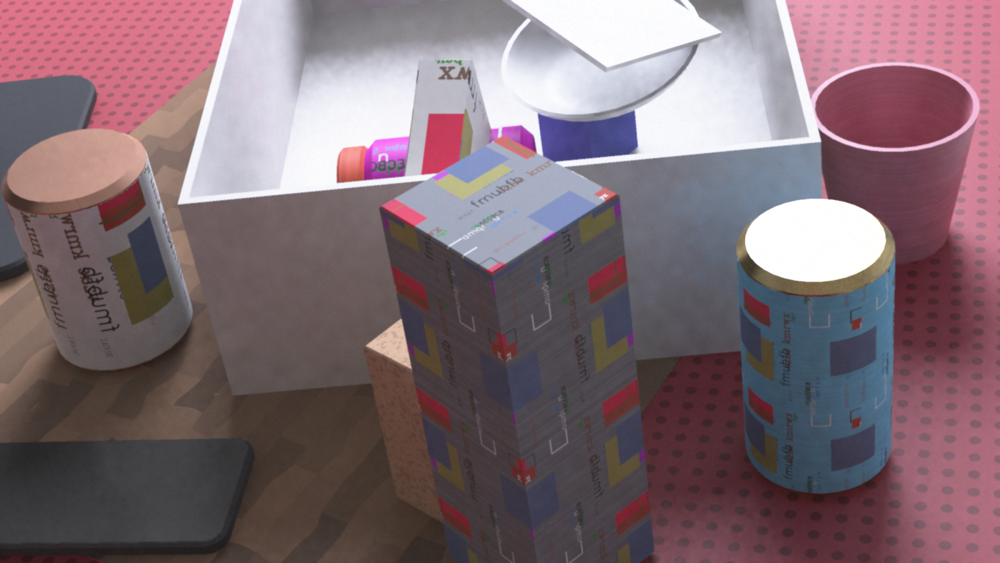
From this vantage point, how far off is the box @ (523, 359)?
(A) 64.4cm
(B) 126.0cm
A
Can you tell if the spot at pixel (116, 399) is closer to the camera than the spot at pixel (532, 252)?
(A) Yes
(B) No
B
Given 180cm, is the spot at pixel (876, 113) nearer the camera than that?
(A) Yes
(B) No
A
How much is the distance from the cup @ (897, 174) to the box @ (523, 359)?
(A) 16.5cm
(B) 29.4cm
B
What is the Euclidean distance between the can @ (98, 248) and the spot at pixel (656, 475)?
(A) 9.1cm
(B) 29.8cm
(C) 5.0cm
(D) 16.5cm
B
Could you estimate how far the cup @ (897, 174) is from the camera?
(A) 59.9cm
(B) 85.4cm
B
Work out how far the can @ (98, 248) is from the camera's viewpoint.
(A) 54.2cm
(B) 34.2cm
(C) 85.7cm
C
